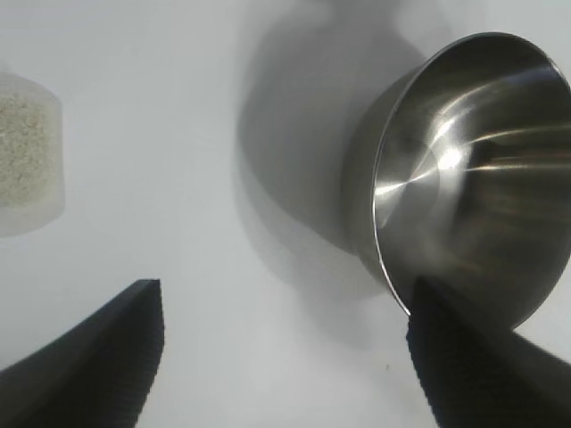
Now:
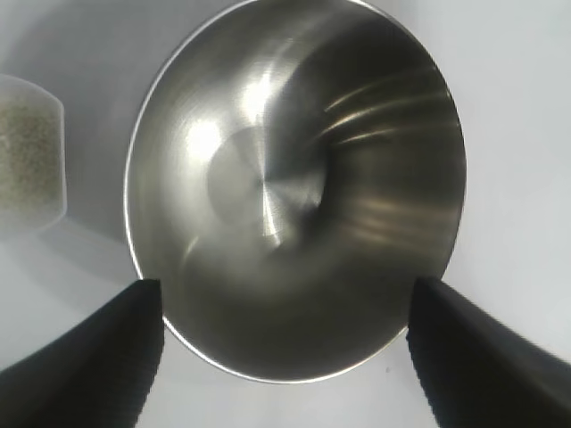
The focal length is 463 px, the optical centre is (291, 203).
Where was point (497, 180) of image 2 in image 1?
hidden
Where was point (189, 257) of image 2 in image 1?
moved
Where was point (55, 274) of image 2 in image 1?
[55, 270]
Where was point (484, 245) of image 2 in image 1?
hidden
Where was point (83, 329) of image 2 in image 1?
on the gripper
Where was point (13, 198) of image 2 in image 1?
[13, 195]
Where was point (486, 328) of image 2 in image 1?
on the gripper
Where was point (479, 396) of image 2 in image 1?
on the gripper
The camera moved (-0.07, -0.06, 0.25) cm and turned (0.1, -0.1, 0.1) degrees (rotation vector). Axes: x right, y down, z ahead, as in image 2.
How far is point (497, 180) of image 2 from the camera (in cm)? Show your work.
Match in image 1: hidden, so can't triangulate
Depth: about 42.3 cm
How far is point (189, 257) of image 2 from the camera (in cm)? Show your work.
Match in image 1: it moved, so can't triangulate
Depth: about 29.3 cm
